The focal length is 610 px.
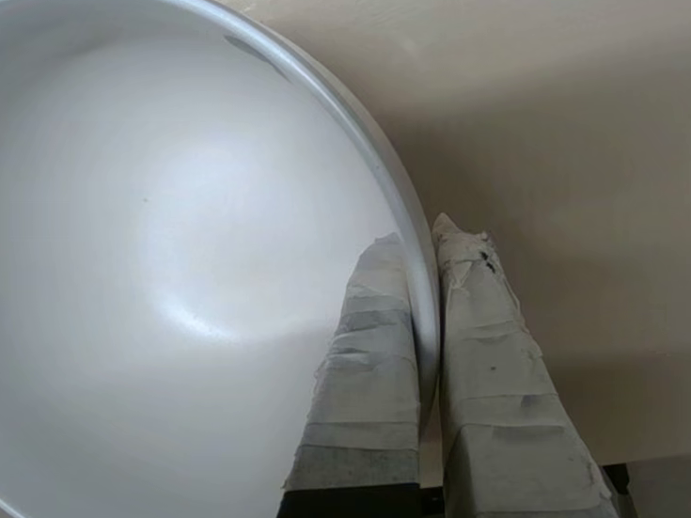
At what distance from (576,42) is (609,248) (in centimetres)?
4.9

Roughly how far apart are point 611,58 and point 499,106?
0.025m

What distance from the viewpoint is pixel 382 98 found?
5.63 inches

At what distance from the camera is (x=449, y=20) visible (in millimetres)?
134

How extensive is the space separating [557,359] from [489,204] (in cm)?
4.6

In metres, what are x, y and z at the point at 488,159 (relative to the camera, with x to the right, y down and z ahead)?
(0.034, -0.024, 0.144)

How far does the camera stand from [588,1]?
127mm

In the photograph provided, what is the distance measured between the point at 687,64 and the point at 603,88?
18 mm

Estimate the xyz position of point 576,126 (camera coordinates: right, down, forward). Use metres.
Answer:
(0.052, -0.030, 0.137)

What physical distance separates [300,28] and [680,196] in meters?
0.095

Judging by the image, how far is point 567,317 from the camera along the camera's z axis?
6.06 inches

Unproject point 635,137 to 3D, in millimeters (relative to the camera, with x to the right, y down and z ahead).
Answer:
(65, -27, 135)

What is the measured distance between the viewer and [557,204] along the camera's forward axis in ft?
0.476

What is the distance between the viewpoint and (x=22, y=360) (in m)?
0.136

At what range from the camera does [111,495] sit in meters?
0.133

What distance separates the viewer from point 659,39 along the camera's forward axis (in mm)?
127

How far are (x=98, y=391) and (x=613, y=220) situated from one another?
12.7 cm

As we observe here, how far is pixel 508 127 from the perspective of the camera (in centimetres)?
14.1
